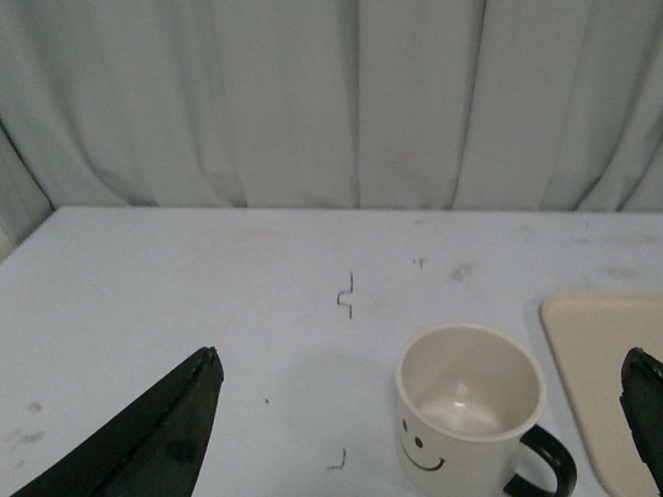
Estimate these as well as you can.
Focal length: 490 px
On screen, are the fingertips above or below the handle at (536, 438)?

In the image, the fingertips are above the handle at (536, 438).

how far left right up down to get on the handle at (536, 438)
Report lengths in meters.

Shift it 0.093m to the right and 0.173m down.

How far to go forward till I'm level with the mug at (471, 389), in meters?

About 0.195m along the axis.

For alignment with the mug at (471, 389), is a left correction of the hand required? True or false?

False.

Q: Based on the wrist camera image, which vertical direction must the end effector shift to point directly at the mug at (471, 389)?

Down, as the camera sees it.

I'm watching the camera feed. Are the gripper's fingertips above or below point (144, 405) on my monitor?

In the photo, the gripper's fingertips are above point (144, 405).

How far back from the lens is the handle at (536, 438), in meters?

Maybe 0.290m.

